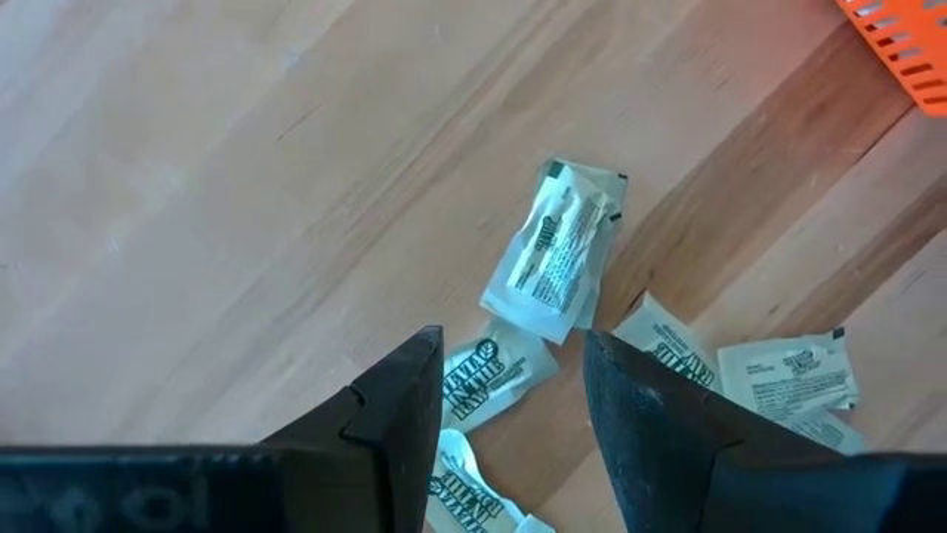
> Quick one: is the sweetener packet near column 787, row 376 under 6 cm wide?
Yes.
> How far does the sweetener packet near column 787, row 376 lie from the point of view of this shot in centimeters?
Approximately 18.2 cm.
